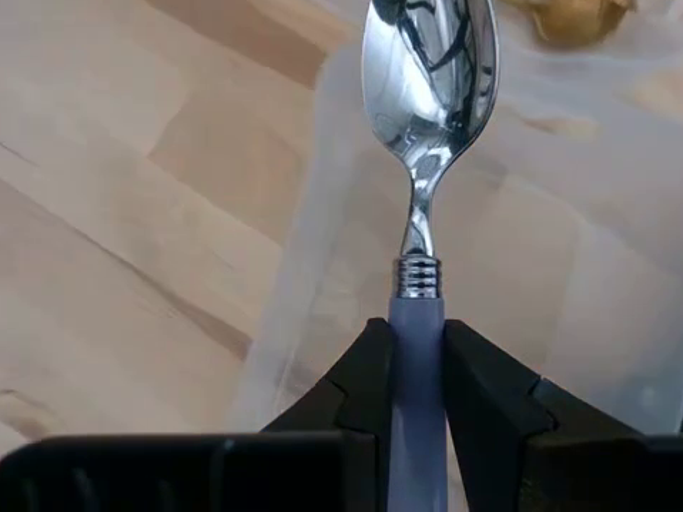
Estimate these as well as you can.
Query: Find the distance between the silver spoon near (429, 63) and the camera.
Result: Maybe 104 mm.
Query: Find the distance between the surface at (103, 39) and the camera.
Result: Maybe 238 mm.
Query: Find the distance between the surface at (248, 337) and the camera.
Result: Maybe 223 mm.
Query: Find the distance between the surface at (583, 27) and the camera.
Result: Maybe 203 mm.
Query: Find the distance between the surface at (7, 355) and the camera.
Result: Maybe 230 mm.
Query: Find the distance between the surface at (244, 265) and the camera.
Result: Maybe 226 mm.
